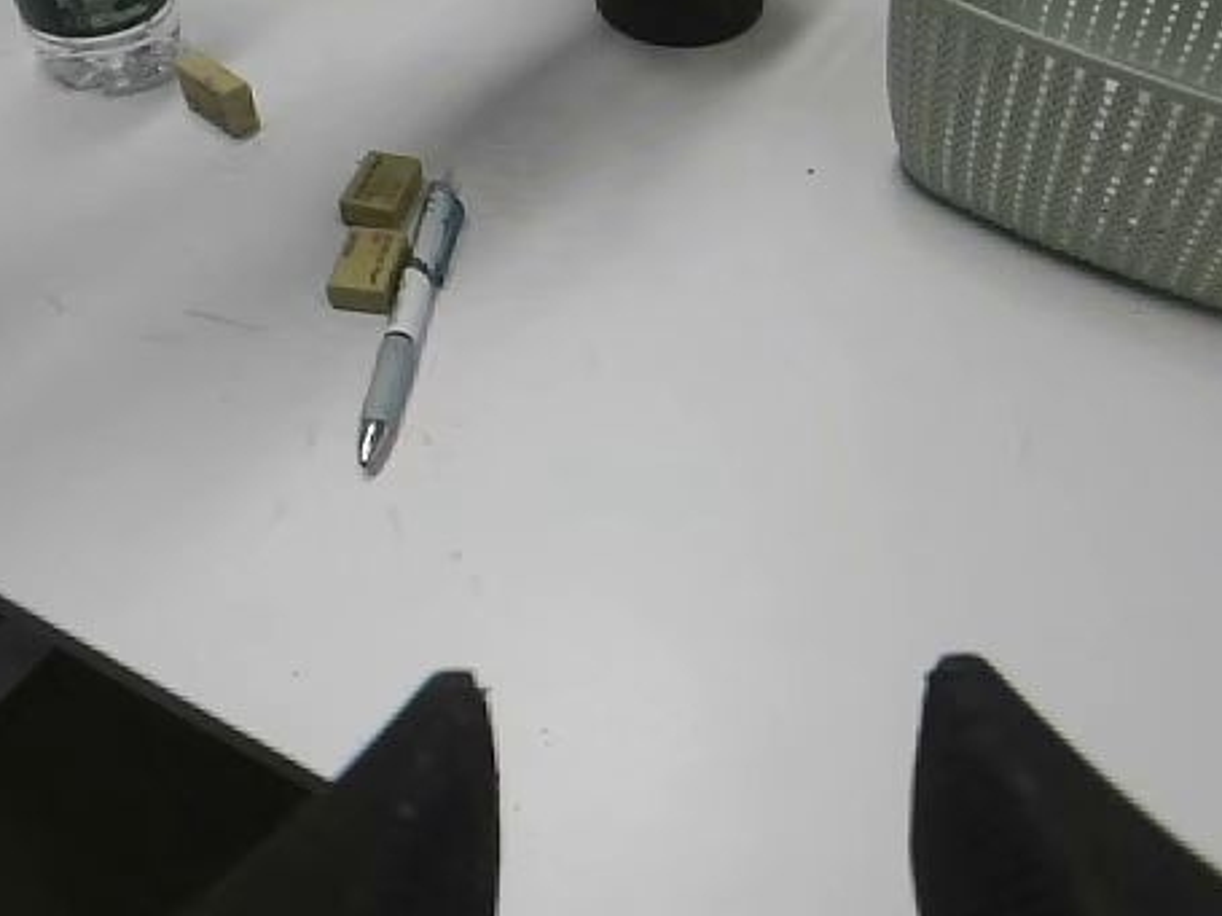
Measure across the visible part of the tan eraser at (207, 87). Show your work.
True span: about 3.7 cm
Edge pixels: (178, 68), (259, 122)
Span in the image = sqrt((259 - 178)^2 + (122 - 68)^2) = 97 px
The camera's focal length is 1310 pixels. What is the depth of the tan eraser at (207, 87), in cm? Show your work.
Distance = focal length * true span / span in the image = 1310 * 3.7 / 97 = 50.0 cm
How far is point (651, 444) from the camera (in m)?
0.437
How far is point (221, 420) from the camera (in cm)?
43.5
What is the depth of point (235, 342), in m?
0.456
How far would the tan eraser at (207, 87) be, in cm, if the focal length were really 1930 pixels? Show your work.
Distance = focal length * true span / span in the image = 1930 * 3.7 / 97 = 73.6 cm
